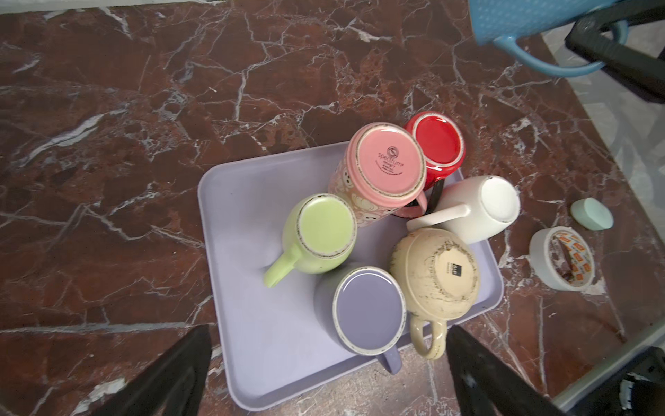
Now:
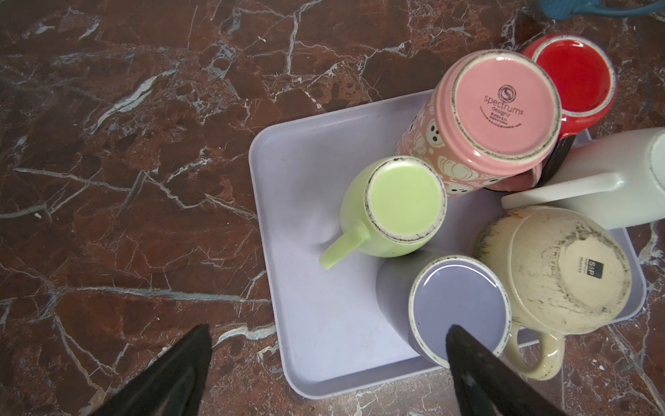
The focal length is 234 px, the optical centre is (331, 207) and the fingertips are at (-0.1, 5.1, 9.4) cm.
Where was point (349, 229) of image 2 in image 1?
[286, 251]
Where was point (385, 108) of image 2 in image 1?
[319, 153]
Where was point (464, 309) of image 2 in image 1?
[373, 307]
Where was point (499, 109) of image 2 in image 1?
[388, 162]
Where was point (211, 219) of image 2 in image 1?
[156, 249]
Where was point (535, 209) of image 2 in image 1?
[424, 230]
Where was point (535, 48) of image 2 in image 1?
[415, 120]
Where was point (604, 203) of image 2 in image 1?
[464, 225]
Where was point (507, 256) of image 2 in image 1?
[405, 265]
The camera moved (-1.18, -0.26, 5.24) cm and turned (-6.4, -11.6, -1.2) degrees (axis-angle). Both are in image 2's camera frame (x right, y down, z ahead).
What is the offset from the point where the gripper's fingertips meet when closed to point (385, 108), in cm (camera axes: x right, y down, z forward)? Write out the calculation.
Match in image 1: (319, 153)
Lens distortion: small, but non-square pixels can throw off triangulation
Estimated depth ≈ 27.5 cm
Right of the camera ≈ 6.4 cm
Down from the camera ≈ -10.8 cm
Offset = (right, down, depth) - fingertips = (6.4, -10.8, 27.5) - (-0.1, 5.1, 9.4) = (6.5, -15.9, 18.1) cm
Would closing now pinch that exact spot? no
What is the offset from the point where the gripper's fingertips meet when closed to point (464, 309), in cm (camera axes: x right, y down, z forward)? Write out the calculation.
Match in image 1: (373, 307)
Lens distortion: small
Corrected for the turn = (373, 307) rotated by (6.4, 11.6, 1.2) degrees = (420, 283)
Parallax in x = 420 - 464 = -44 px
Pixels from centre = 420 - 331 = 89 px
Depth = (focal length * move right - pixels from centre * move ahead) / parallax = (234 * (-1.18) - 89 * 5.24) / (-44) = (-276.12 - 466.36) / (-44) = -742.48 / (-44) = 16.9 cm
Right of the camera ≈ 9.7 cm
Down from the camera ≈ 6.9 cm
Offset = (right, down, depth) - fingertips = (9.7, 6.9, 16.9) - (-0.1, 5.1, 9.4) = (9.8, 1.8, 7.5) cm
Would closing now pinch that exact spot? no
